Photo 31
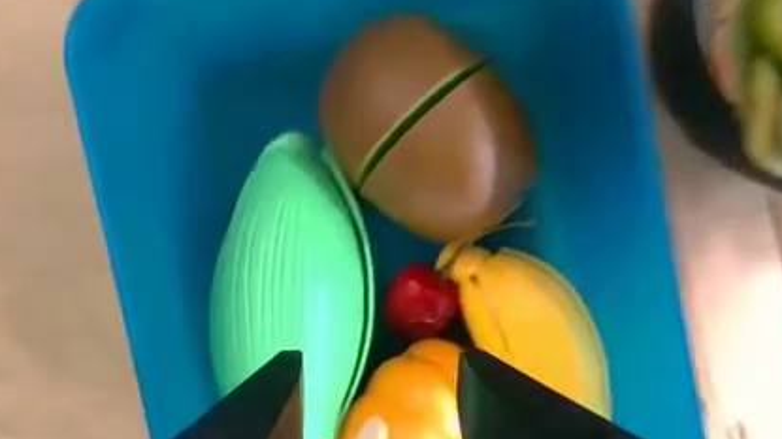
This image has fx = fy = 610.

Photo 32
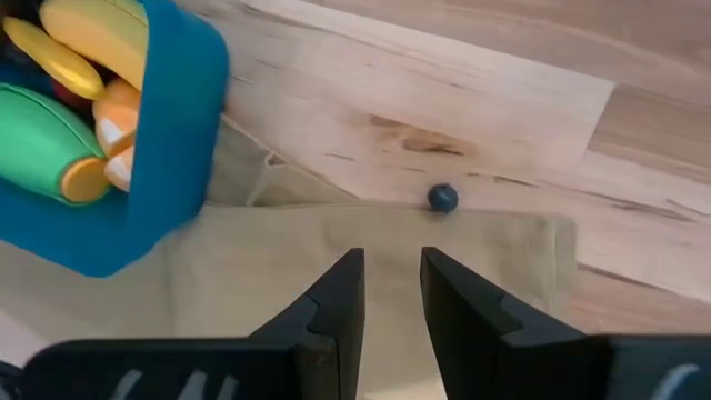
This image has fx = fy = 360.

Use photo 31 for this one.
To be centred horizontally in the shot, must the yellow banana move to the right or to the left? left
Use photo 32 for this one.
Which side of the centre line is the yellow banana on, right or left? left
